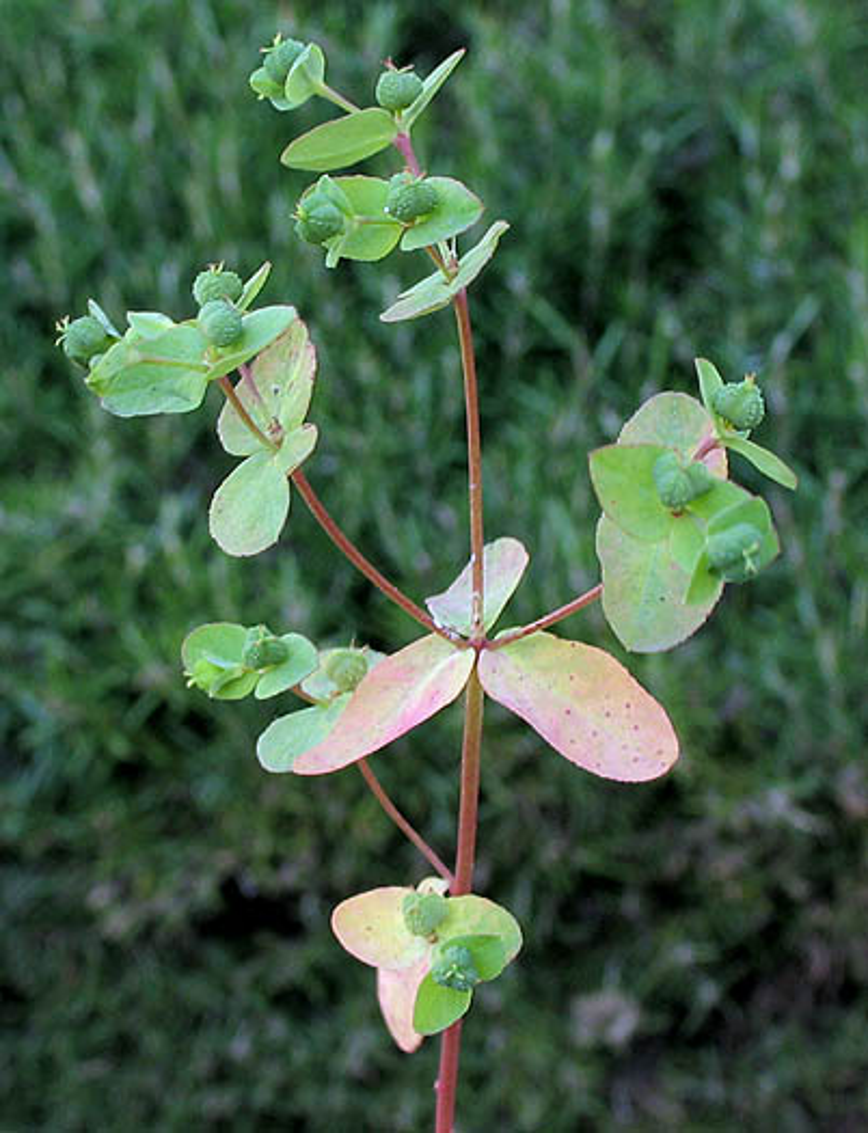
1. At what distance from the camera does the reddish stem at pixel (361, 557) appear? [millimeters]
Approx. 173 mm
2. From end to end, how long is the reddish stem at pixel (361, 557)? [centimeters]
Approx. 1.9 cm
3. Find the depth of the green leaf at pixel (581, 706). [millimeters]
Approx. 179 mm
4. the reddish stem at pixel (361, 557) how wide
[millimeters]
Approx. 1 mm
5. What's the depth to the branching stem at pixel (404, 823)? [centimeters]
Approx. 18.0 cm
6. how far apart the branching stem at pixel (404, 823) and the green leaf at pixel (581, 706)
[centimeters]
Approx. 1.8 cm
